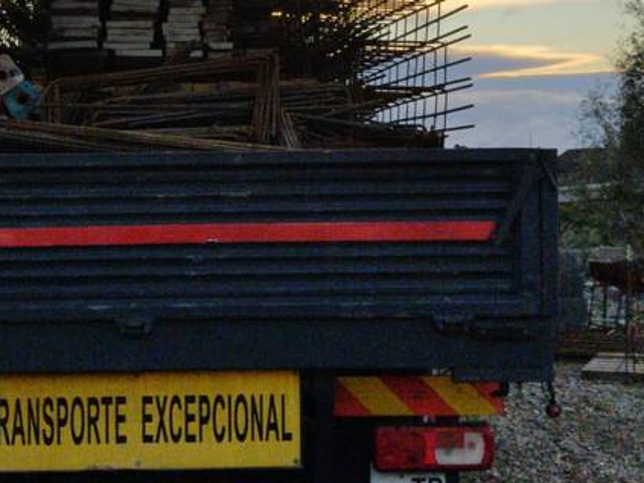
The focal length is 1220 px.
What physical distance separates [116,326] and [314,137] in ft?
10.6

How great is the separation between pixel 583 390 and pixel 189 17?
5388 mm

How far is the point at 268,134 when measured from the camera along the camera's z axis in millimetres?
6565

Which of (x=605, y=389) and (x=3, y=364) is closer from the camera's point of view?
(x=3, y=364)

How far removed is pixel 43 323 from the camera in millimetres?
4180

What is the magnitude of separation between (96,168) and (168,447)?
3.35 feet

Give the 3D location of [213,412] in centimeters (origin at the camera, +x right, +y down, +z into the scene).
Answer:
(-39, 60, 436)

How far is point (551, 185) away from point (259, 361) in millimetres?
1198

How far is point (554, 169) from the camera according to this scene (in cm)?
440

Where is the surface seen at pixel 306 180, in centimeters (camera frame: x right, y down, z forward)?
(-6, -21, 428)

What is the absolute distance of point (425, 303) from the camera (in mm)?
4372

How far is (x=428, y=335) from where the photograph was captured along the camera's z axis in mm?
4400

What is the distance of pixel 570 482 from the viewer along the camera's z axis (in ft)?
25.4

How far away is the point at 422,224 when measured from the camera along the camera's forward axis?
4366mm

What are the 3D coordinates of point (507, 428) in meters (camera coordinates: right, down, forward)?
(1.31, 1.33, 9.06)

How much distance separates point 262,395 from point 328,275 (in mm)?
492

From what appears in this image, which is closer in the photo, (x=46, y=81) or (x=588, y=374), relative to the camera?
(x=46, y=81)

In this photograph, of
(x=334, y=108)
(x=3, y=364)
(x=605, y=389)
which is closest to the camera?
(x=3, y=364)

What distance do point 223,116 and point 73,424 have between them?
9.82ft

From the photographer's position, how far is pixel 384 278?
14.4 ft

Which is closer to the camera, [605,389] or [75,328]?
[75,328]

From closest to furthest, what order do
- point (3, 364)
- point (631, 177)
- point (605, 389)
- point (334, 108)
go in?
point (3, 364) < point (334, 108) < point (605, 389) < point (631, 177)

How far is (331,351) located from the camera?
4352 mm
